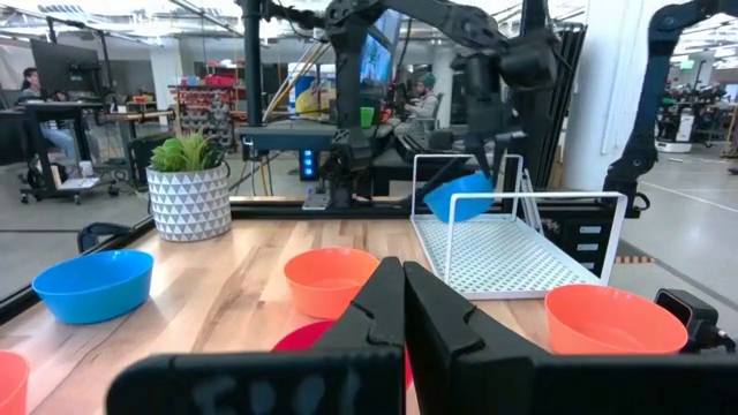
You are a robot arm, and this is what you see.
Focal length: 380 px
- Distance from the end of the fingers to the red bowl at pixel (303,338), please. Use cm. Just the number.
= 25.5
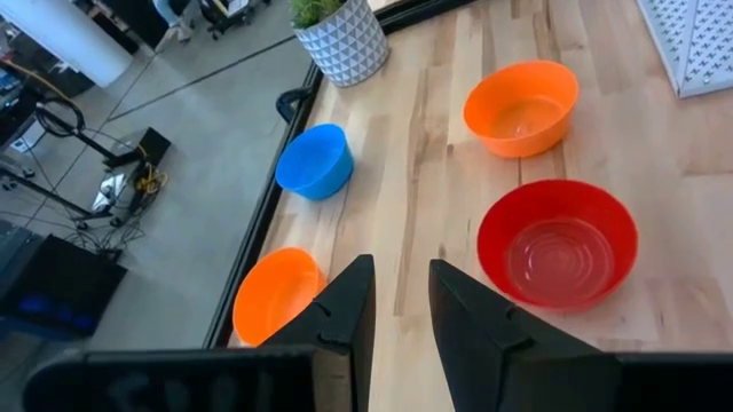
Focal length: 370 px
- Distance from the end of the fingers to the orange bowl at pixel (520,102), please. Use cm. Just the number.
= 41.5
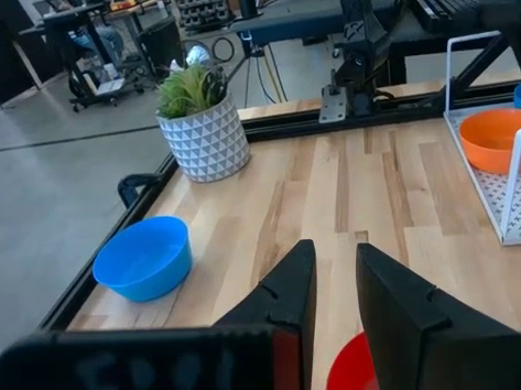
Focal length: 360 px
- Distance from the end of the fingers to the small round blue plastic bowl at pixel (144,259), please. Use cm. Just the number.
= 44.1
